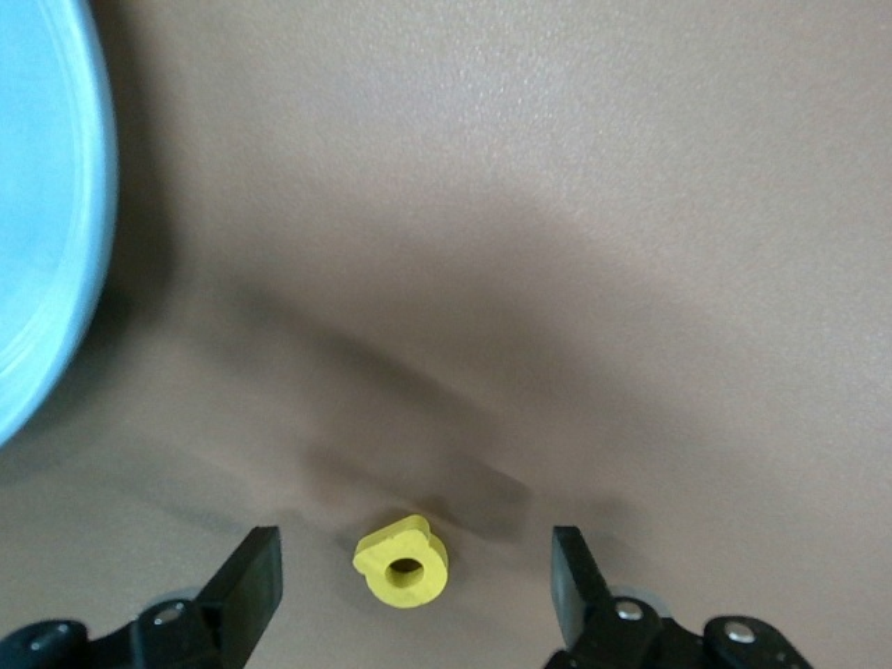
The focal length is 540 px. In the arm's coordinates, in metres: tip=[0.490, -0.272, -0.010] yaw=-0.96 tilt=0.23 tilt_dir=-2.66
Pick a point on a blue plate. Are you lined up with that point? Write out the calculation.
Blue plate: pixel (41, 209)
Where the gripper would land: (416, 544)
Gap right in the picture ≈ -0.085 m
Gap up in the picture ≈ 0.101 m
Picture right, in the arm's axes = (cos(yaw), sin(yaw)) = (cos(-0.96), sin(-0.96)) = (0.574, -0.819)
Picture up, in the arm's axes = (-sin(yaw), cos(yaw)) = (0.819, 0.574)
Move = gap right × picture right + gap up × picture up = -0.085 × (0.574, -0.819) + 0.101 × (0.819, 0.574) = (0.034, 0.128) m
Target = tip + move = (0.490, -0.272) + (0.034, 0.128) = (0.524, -0.144) m
Distance to move = √(0.034² + 0.128²) = 0.132 m
Lined up (within 0.02 m)? 0.132 ≥ 0.02, so no
